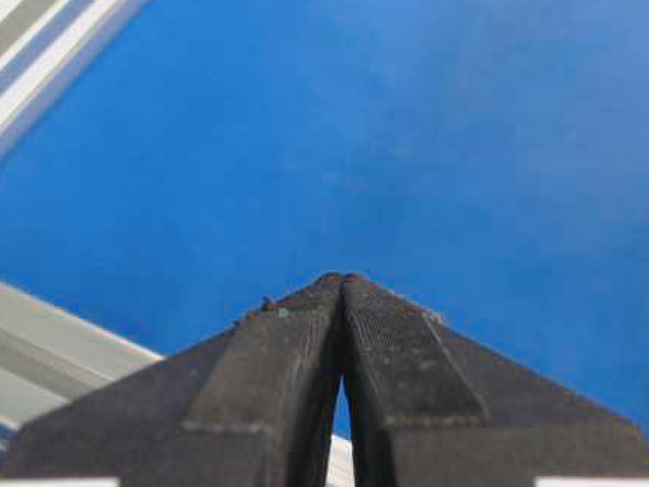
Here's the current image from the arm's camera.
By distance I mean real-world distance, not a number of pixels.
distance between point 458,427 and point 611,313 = 189 mm
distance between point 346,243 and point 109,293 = 65 mm
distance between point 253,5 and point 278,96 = 43 mm
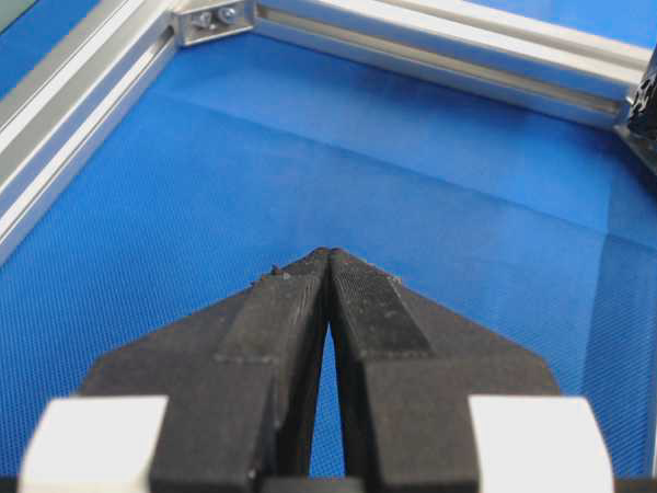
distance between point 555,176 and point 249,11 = 167 mm
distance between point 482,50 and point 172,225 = 158 mm
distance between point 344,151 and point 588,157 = 108 mm
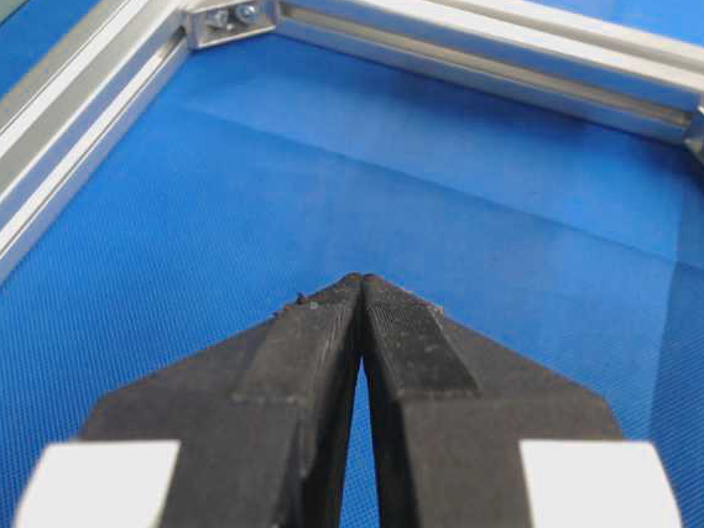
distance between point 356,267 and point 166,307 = 65 mm
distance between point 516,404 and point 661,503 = 16 mm
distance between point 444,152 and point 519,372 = 230 mm
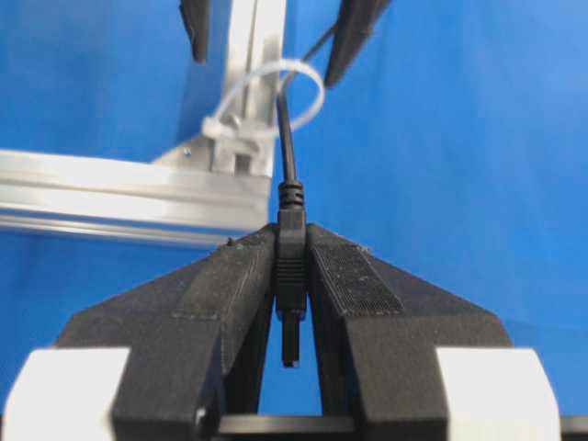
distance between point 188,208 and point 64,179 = 58 mm
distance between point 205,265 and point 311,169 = 220 mm
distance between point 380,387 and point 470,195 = 280 mm
